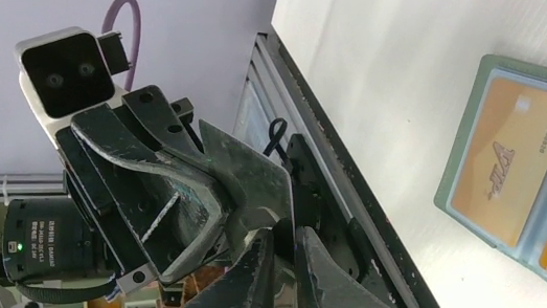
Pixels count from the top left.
How long is the thin card near column 524, row 114, measured along its longest visible side in inches?
=> 3.3 inches.
